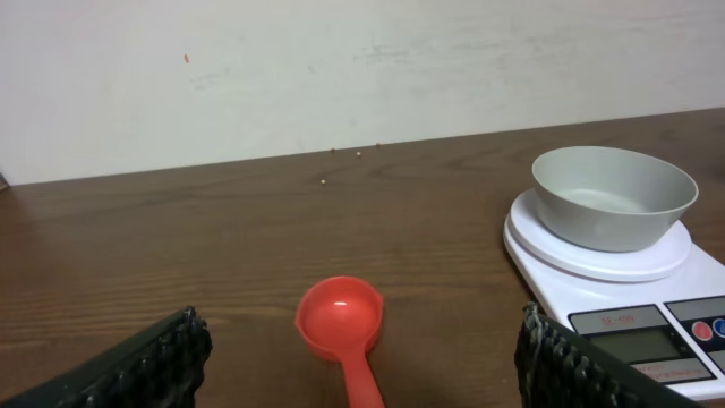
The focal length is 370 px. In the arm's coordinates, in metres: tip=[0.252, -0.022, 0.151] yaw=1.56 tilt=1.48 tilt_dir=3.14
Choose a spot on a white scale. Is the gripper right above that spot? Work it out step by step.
White scale: pixel (638, 299)
Where the gripper would land: below the image
Offset right in the image ~ 0.191 m
Offset up in the image ~ 0.131 m
Image right, in the arm's axes = (cos(yaw), sin(yaw)) = (cos(1.56), sin(1.56)) = (0.011, 1.000)
Image up, in the arm's axes = (-sin(yaw), cos(yaw)) = (-1.000, 0.011)
Move = offset right * image right + offset up * image up = 0.191 * (0.011, 1.000) + 0.131 * (-1.000, 0.011) = (-0.129, 0.192) m
Target = tip + move = (0.252, -0.022) + (-0.129, 0.192) = (0.123, 0.170) m
Distance to move = sqrt((-0.129)**2 + 0.192**2) = 0.231 m
Lined up (within 0.02 m)? 0.231 >= 0.02, so no
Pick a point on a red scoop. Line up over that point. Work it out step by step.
Red scoop: pixel (338, 319)
Where the gripper would land: below the image
Offset right in the image ~ -0.035 m
Offset up in the image ~ 0.144 m
Image right, in the arm's axes = (cos(yaw), sin(yaw)) = (cos(1.56), sin(1.56)) = (0.011, 1.000)
Image up, in the arm's axes = (-sin(yaw), cos(yaw)) = (-1.000, 0.011)
Move = offset right * image right + offset up * image up = -0.035 * (0.011, 1.000) + 0.144 * (-1.000, 0.011) = (-0.144, -0.033) m
Target = tip + move = (0.252, -0.022) + (-0.144, -0.033) = (0.108, -0.055) m
Distance to move = sqrt((-0.144)**2 + (-0.033)**2) = 0.148 m
Lined up already (within 0.02 m)? 0.148 >= 0.02, so no
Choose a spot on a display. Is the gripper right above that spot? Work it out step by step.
Display: pixel (636, 346)
Where the gripper would land: below the image
Offset right in the image ~ 0.169 m
Offset up in the image ~ 0.095 m
Image right, in the arm's axes = (cos(yaw), sin(yaw)) = (cos(1.56), sin(1.56)) = (0.011, 1.000)
Image up, in the arm's axes = (-sin(yaw), cos(yaw)) = (-1.000, 0.011)
Move = offset right * image right + offset up * image up = 0.169 * (0.011, 1.000) + 0.095 * (-1.000, 0.011) = (-0.093, 0.170) m
Target = tip + move = (0.252, -0.022) + (-0.093, 0.170) = (0.159, 0.148) m
Distance to move = sqrt((-0.093)**2 + 0.170**2) = 0.194 m
Lined up (within 0.02 m)? 0.194 >= 0.02, so no
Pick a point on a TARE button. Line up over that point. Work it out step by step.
TARE button: pixel (700, 329)
Where the gripper would land: below the image
Offset right in the image ~ 0.218 m
Offset up in the image ~ 0.105 m
Image right, in the arm's axes = (cos(yaw), sin(yaw)) = (cos(1.56), sin(1.56)) = (0.011, 1.000)
Image up, in the arm's axes = (-sin(yaw), cos(yaw)) = (-1.000, 0.011)
Move = offset right * image right + offset up * image up = 0.218 * (0.011, 1.000) + 0.105 * (-1.000, 0.011) = (-0.103, 0.219) m
Target = tip + move = (0.252, -0.022) + (-0.103, 0.219) = (0.149, 0.197) m
Distance to move = sqrt((-0.103)**2 + 0.219**2) = 0.242 m
Lined up already (within 0.02 m)? 0.242 >= 0.02, so no
